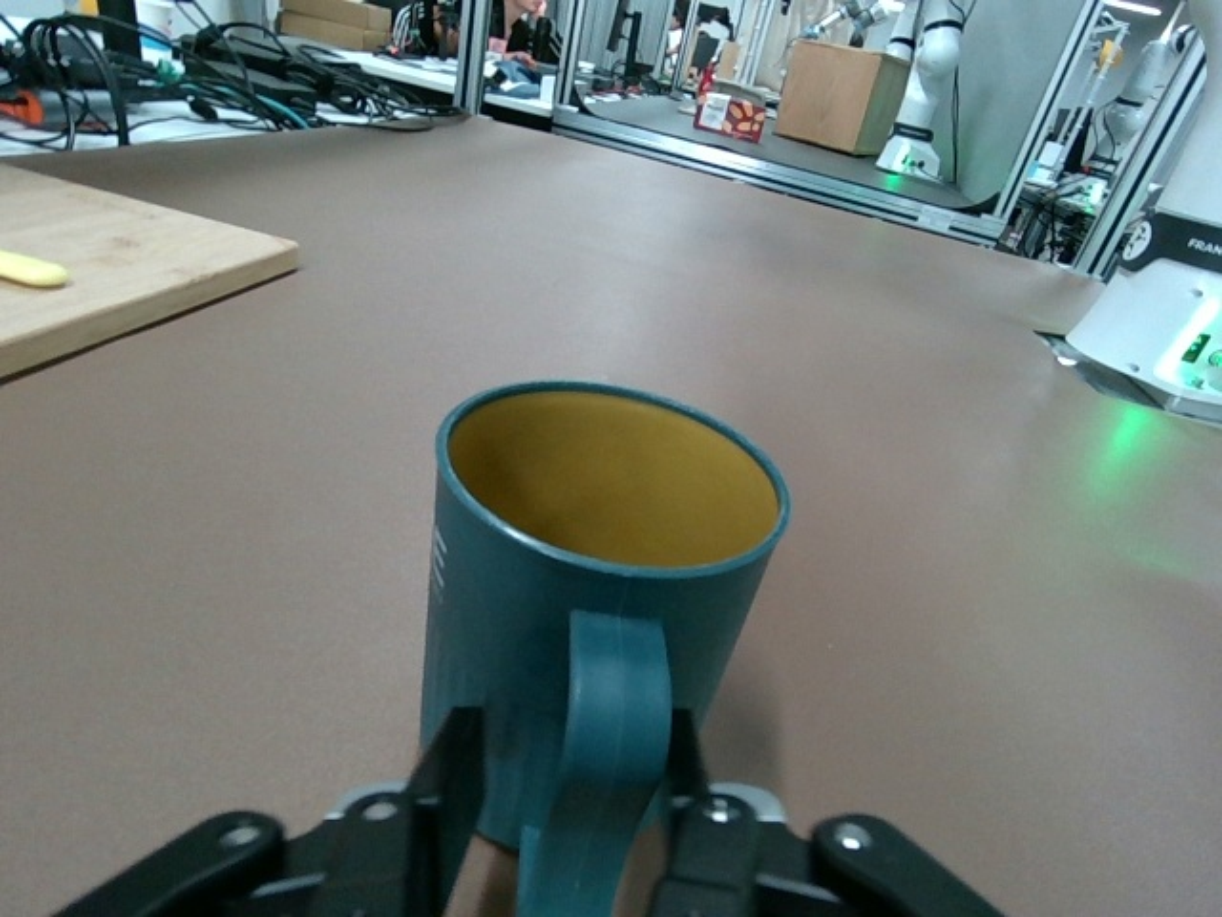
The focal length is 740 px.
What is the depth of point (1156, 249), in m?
0.652
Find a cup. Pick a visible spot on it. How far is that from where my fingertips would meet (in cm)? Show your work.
Where the fingertips would meet: at (570, 746), depth ≈ 16.4 cm
Cup: at (608, 524), depth ≈ 21.2 cm
Forward = object depth - fingertip depth = 21.2 - 16.4 = 4.8 cm
Right of the fingertips ≈ 0.8 cm
Down from the fingertips ≈ -4.6 cm
Total distance = √(forward² + right² + down²) = √(4.8² + 0.8² + (-4.6)²) = 6.7 cm
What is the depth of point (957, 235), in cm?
166.9
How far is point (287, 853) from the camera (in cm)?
11.1
